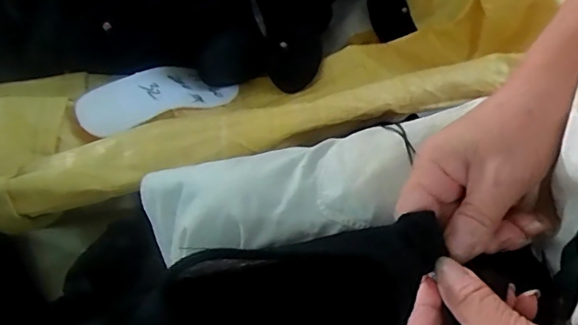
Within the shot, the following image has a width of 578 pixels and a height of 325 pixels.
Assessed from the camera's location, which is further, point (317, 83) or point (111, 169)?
point (317, 83)

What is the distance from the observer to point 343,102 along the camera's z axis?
2.121 ft

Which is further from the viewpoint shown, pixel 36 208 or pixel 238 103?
pixel 238 103

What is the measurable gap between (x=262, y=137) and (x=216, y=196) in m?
0.24

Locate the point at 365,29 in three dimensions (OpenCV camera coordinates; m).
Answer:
(0.149, -0.261, 1.038)

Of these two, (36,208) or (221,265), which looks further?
(36,208)

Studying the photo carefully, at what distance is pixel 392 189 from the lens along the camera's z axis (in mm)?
364

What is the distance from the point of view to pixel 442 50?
33.03 inches

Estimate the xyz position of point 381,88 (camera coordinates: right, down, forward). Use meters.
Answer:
(0.115, -0.092, 0.660)

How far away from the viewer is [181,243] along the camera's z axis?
1.282ft

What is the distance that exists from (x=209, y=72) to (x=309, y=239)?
61.1 centimetres

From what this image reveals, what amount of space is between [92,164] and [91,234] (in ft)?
0.78

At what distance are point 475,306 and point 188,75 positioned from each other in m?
0.72

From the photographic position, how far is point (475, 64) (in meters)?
0.69

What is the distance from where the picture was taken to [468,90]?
678 mm

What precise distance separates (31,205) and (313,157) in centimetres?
39.6

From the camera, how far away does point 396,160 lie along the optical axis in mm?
376

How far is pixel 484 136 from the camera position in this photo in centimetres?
29.7

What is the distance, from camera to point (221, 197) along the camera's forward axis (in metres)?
0.38

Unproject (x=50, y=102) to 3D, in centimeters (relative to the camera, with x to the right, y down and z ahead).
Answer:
(-34.0, -8.6, 75.7)

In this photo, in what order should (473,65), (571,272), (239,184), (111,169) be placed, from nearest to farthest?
1. (571,272)
2. (239,184)
3. (111,169)
4. (473,65)

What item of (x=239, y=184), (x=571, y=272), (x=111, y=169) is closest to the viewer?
(x=571, y=272)

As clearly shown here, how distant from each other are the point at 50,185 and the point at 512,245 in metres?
0.51
